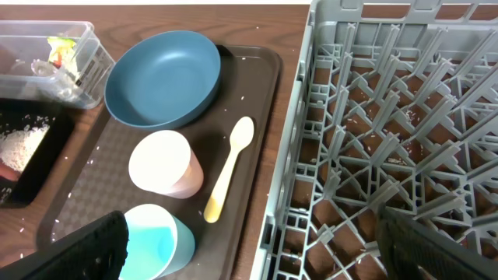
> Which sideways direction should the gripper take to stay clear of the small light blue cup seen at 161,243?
right
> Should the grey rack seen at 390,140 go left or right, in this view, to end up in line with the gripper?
left
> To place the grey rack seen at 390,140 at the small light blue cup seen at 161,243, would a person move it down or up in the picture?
down
